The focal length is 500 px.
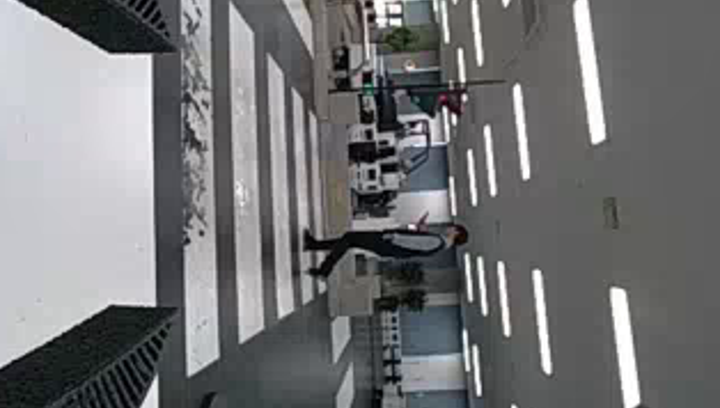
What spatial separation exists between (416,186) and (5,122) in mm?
12010

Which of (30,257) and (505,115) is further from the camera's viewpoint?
(505,115)

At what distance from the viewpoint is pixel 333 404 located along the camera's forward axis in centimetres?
642.6

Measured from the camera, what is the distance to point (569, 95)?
4659 mm

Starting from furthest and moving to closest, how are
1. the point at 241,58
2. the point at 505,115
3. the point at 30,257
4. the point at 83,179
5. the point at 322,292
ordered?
the point at 505,115 > the point at 322,292 > the point at 241,58 > the point at 83,179 > the point at 30,257

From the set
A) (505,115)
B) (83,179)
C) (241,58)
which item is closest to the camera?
(83,179)

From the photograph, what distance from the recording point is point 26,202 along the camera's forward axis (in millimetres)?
407

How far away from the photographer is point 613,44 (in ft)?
12.043

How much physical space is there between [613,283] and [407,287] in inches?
359.67

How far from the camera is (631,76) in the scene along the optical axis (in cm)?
344.7

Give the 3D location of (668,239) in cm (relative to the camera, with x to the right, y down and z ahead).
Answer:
(194.0, 22.2, 315.3)

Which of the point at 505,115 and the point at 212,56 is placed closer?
the point at 212,56

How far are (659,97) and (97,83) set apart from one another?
11.227 ft

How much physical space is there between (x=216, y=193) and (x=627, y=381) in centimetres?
333.9

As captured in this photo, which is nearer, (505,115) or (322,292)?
(322,292)

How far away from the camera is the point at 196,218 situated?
8.369 ft

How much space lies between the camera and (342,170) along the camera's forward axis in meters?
8.026

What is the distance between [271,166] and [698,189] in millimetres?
2950

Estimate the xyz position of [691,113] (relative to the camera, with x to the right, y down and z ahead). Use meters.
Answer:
(1.863, -0.511, 2.777)

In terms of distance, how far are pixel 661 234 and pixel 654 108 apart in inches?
32.13

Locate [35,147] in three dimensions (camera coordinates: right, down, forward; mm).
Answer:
(-278, -48, 419)

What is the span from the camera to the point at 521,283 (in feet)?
23.794

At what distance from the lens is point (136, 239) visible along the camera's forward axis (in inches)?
22.49
